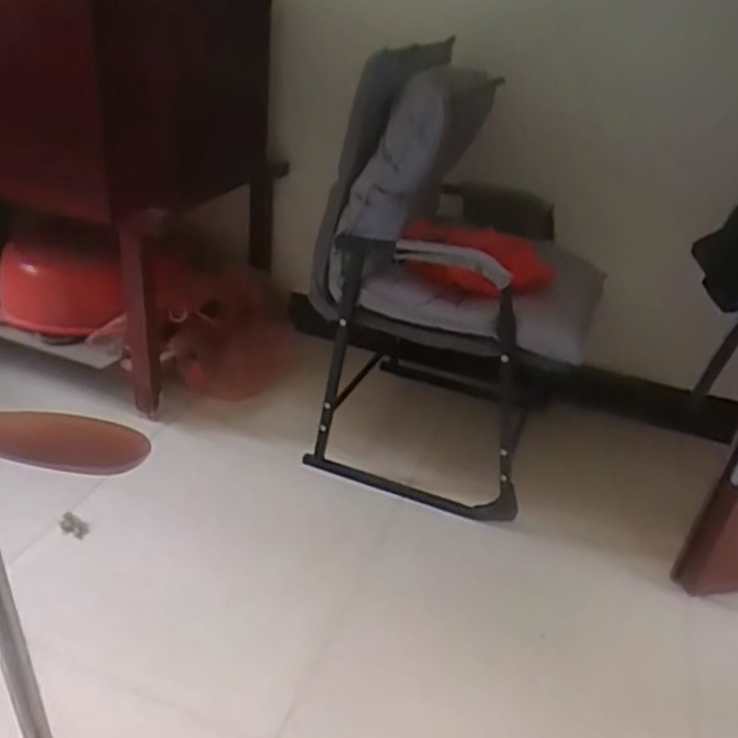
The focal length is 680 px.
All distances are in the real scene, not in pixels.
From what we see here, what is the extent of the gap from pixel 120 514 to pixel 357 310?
694 millimetres

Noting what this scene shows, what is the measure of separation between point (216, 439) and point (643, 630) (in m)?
1.083

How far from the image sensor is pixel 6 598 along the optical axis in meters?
0.473

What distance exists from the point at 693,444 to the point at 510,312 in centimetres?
87.2

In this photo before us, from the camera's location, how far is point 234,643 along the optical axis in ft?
4.459

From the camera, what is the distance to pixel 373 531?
1.486 metres

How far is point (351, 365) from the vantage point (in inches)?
82.50

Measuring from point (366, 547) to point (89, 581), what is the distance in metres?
0.572

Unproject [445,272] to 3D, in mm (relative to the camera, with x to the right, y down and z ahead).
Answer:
(155, -195, 1372)

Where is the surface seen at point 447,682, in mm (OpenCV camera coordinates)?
(125, 497, 1080)

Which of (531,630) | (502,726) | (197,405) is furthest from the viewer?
(197,405)

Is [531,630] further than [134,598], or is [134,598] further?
[134,598]

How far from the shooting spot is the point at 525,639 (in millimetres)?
1216

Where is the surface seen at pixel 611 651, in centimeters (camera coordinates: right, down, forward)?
(42.7, 49.6, 119.9)

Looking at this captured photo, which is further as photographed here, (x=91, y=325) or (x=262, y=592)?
(x=91, y=325)

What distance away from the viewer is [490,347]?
1389mm

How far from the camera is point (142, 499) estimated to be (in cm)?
154.8

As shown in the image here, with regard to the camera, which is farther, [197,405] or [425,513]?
[197,405]

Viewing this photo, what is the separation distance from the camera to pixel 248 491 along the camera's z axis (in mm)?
1605

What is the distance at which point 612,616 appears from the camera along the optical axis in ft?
4.190

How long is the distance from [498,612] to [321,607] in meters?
0.368

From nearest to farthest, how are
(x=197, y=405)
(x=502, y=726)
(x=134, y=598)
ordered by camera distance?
(x=502, y=726), (x=134, y=598), (x=197, y=405)

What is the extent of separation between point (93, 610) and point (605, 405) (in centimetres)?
137.3
